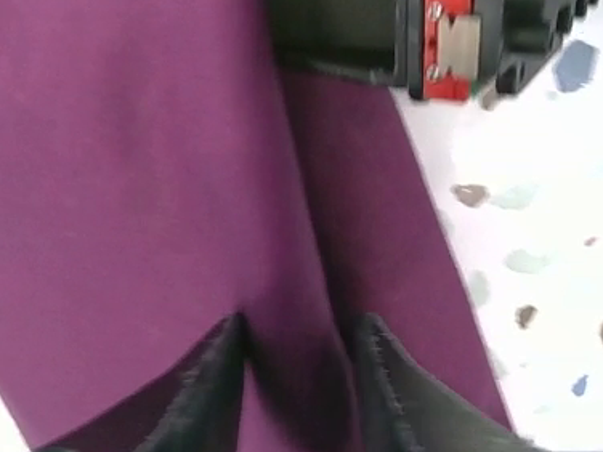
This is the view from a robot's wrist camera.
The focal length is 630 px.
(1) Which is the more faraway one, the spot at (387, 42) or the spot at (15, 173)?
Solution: the spot at (15, 173)
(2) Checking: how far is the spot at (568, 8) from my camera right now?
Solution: 111 mm
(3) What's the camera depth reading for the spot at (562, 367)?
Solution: 226 mm
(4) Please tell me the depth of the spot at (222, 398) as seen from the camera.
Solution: 110 mm
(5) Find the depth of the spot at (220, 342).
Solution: 122 mm
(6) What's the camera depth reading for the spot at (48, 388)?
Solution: 246 mm
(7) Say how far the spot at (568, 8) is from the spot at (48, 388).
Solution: 224 mm
